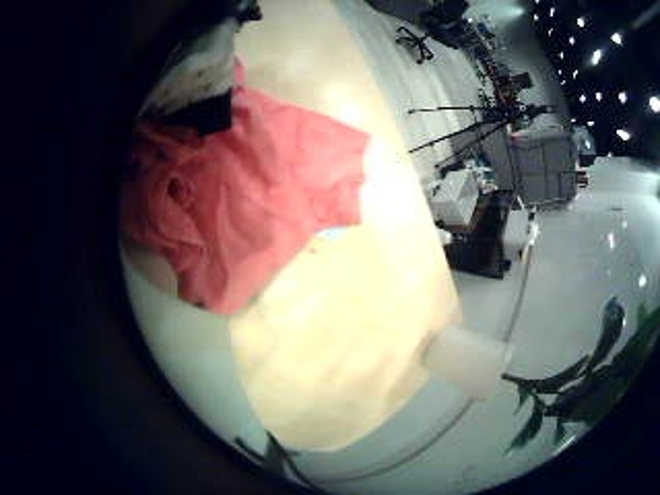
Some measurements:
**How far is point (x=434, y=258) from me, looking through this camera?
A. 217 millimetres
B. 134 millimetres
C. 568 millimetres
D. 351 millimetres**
D.

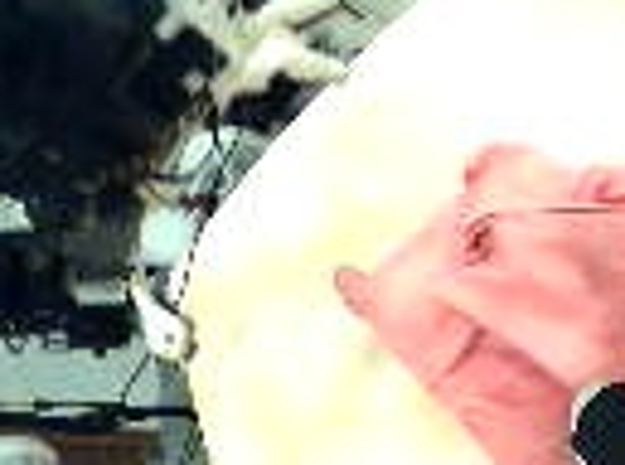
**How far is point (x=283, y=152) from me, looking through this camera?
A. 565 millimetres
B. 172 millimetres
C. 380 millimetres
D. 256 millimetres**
A.

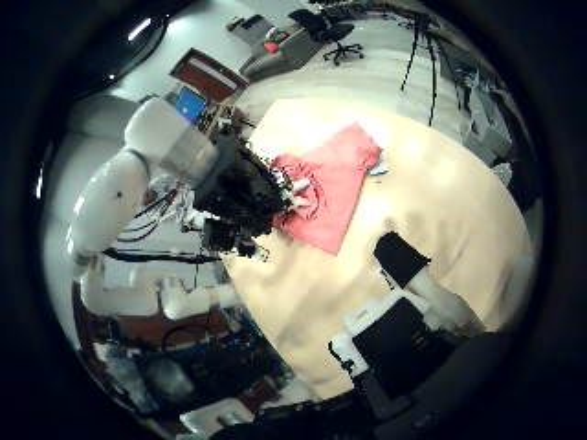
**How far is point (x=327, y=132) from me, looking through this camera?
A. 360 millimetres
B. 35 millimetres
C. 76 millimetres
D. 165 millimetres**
A.

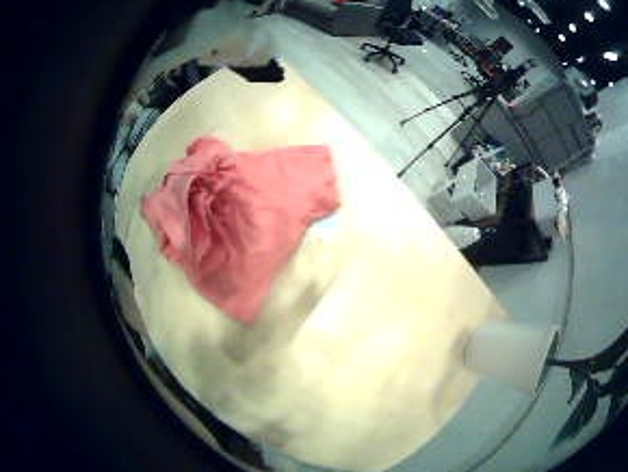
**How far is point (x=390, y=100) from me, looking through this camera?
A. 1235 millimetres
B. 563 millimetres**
A.

